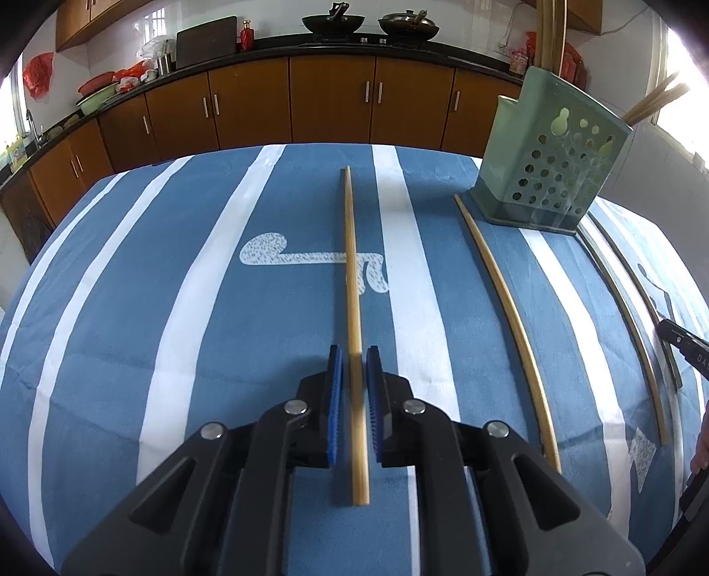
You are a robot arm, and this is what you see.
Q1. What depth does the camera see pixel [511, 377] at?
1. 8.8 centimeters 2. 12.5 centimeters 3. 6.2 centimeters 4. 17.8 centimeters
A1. 2. 12.5 centimeters

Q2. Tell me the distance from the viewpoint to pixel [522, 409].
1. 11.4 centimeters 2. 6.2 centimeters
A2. 1. 11.4 centimeters

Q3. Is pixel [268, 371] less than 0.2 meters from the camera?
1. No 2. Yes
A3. 2. Yes

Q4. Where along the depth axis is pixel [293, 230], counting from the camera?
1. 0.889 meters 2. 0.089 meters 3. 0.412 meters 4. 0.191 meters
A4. 4. 0.191 meters

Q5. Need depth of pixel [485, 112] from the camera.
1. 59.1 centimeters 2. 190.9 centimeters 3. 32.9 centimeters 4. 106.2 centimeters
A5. 4. 106.2 centimeters

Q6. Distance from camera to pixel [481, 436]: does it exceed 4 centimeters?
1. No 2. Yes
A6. 2. Yes

